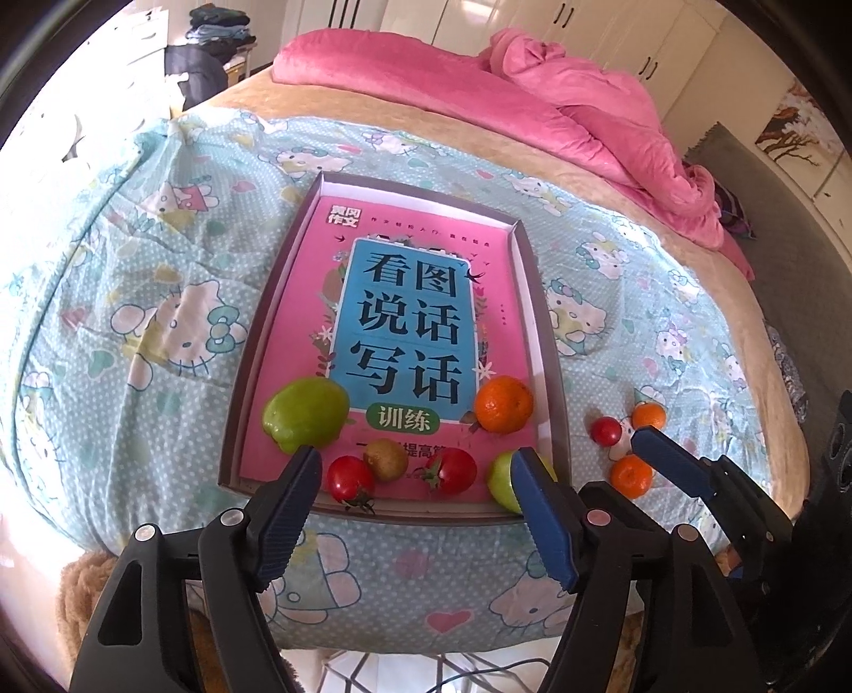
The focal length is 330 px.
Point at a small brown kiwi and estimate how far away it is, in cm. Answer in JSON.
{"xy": [385, 457], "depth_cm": 18.6}
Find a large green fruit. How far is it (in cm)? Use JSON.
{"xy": [305, 415], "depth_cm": 17.1}
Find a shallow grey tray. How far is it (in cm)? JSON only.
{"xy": [551, 373], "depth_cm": 25.1}
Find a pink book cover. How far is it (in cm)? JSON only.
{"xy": [298, 341], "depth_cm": 22.7}
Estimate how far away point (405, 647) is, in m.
0.166
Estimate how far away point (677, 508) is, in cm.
24.9
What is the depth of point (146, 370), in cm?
17.6
